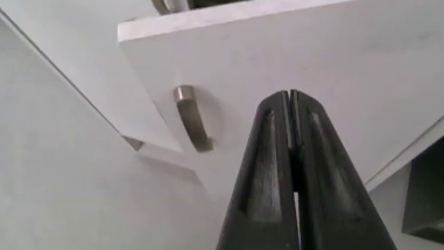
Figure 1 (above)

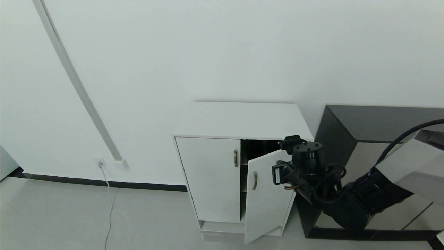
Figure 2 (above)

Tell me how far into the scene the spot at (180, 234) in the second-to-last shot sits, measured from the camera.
102.4 centimeters
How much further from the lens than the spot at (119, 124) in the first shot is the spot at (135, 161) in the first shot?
19.2 centimeters
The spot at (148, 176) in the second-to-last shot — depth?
107.1 centimeters
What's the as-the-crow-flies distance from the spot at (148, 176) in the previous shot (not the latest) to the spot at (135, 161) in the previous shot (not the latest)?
5.4 centimeters
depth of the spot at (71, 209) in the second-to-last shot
106.1 centimeters
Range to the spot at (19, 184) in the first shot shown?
108.4 centimeters
